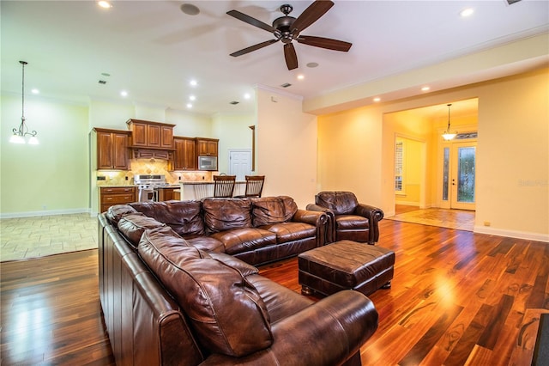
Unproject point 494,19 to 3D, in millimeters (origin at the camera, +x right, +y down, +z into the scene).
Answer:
(2836, -2107, 3244)

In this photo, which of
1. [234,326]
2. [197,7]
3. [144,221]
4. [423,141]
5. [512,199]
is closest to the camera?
[234,326]

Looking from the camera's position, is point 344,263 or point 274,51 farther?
point 274,51

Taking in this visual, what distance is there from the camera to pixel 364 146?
23.2 ft

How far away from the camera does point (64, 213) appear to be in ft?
23.7

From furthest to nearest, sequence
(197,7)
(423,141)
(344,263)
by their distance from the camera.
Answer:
1. (423,141)
2. (197,7)
3. (344,263)

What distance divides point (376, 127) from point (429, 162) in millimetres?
3500

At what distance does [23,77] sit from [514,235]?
10424 mm

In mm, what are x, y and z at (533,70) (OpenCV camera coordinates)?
(4245, -1846, 4117)

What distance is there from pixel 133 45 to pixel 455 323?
17.5 feet

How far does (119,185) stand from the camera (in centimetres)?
725

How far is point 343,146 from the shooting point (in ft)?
25.0

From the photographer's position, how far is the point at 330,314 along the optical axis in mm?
1073

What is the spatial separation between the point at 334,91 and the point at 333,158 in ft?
7.91

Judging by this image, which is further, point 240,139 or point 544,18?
point 240,139

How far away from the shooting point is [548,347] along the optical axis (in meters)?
1.00

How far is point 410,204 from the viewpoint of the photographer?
9.48 meters

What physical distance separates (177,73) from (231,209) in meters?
3.32

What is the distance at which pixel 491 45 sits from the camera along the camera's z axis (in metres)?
3.83

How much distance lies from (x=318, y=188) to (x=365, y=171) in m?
1.66

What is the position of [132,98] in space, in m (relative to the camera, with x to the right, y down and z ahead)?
(-3.89, -2.32, 6.90)

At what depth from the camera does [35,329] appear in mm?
2014
